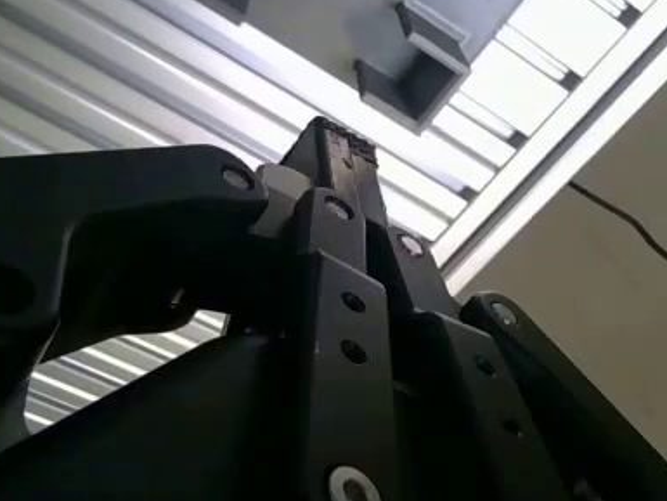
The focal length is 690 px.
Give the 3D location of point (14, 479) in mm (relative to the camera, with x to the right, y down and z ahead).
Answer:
(-27, 19, 58)

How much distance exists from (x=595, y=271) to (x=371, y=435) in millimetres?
1531

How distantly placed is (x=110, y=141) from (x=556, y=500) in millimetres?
315

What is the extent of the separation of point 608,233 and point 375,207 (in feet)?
4.662

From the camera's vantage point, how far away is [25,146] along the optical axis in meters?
0.348

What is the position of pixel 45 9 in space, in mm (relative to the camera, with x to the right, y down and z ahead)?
(-134, -112, 305)

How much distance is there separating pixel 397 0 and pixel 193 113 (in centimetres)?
11.6

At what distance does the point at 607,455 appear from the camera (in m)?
0.097

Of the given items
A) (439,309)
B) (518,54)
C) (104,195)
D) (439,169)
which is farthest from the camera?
(439,169)

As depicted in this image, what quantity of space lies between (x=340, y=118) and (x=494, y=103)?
79 millimetres

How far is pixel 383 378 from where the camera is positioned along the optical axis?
0.274 ft

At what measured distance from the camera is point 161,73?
32.7 centimetres

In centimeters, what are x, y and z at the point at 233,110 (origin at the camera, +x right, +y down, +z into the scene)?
(-5.1, -7.1, 34.2)

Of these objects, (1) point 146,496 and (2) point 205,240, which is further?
(2) point 205,240

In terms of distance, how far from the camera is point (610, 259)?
4.861 feet

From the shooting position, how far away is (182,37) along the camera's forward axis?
12.47 inches

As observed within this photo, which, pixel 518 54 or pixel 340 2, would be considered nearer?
pixel 340 2

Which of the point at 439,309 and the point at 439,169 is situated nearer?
the point at 439,309

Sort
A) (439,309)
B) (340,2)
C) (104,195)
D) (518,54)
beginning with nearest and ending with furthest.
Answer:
(104,195), (439,309), (340,2), (518,54)

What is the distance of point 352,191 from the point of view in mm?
134

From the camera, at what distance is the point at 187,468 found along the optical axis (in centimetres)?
6.8

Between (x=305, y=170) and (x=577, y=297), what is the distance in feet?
4.939

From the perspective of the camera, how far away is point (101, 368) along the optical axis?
17.63 inches
